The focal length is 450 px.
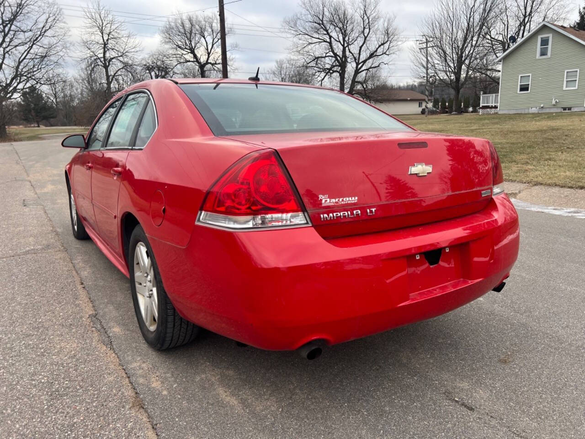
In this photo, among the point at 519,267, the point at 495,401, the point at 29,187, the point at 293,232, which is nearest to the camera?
the point at 293,232

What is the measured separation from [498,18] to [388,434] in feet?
166

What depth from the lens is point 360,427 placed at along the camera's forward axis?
76.5 inches

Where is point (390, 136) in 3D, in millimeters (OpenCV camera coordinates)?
(479, -405, 2176)

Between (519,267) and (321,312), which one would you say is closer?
(321,312)

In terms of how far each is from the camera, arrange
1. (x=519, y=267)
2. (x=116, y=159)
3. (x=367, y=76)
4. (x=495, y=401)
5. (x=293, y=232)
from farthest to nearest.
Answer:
(x=367, y=76)
(x=519, y=267)
(x=116, y=159)
(x=495, y=401)
(x=293, y=232)

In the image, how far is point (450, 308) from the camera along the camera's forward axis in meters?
2.18

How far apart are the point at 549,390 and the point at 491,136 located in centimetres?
1476

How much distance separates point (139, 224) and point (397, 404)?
1673 millimetres

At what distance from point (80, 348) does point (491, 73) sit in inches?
2174

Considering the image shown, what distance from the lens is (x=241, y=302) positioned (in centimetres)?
182

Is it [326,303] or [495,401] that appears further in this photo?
[495,401]

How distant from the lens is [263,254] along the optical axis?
174cm

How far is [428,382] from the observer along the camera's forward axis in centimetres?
227

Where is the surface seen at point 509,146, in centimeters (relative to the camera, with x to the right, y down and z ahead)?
(595, -200, 1220)

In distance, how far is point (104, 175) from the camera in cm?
321

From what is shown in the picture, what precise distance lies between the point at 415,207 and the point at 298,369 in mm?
1085

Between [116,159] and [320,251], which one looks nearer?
[320,251]

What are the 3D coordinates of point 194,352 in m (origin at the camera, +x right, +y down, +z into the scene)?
(-0.56, 0.77, 2.57)

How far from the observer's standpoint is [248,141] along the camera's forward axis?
2.05 meters

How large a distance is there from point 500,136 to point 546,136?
1655 mm

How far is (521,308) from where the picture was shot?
3.11 m

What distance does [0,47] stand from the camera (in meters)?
31.5
